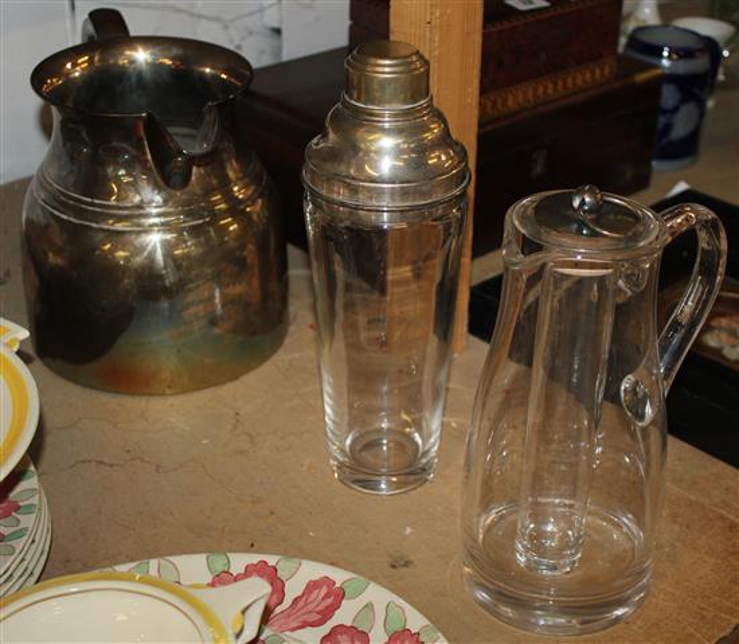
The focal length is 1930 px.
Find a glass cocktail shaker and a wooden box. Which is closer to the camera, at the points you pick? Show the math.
Glass cocktail shaker: pixel (383, 266), depth ≈ 108.0 cm
Wooden box: pixel (504, 145), depth ≈ 130.9 cm
Depths: 108.0 < 130.9
Answer: glass cocktail shaker
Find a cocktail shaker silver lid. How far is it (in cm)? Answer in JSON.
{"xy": [386, 136], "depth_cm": 101.2}
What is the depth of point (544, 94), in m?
1.355
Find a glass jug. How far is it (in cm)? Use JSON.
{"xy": [579, 408], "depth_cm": 97.9}
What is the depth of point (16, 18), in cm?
136.6
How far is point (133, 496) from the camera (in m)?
1.080
